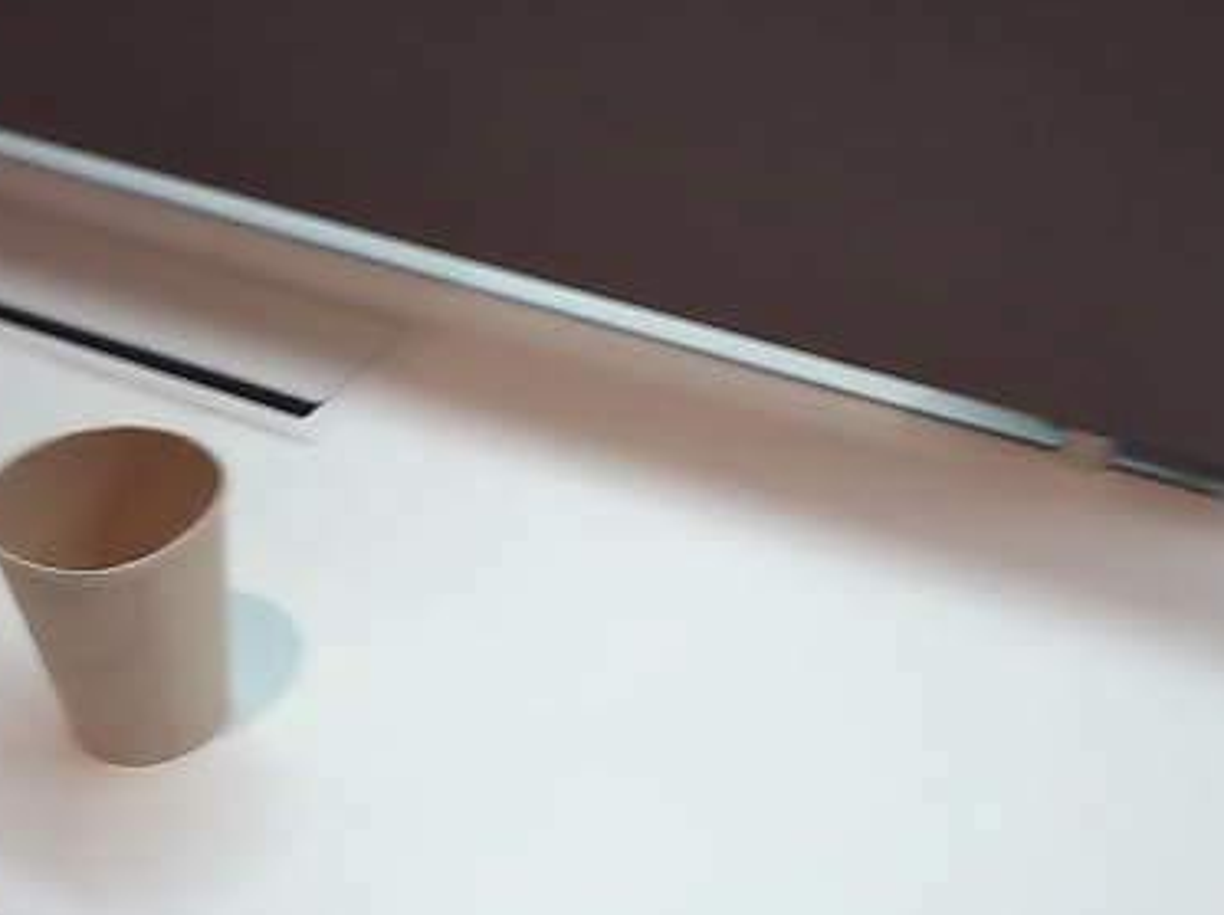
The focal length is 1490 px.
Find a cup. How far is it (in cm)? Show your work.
Pixel: (103, 519)
Endpoints: (96, 431), (107, 759)
Size in the image = √((107 − 96)² + (759 − 431)²) = 328 px
Actual size ≈ 10.7 cm
Depth = focal length × actual size / size in the image = 1490 × 10.7 / 328 = 48.6 cm
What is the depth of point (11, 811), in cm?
47.5
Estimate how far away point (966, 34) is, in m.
0.570
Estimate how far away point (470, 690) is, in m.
0.530
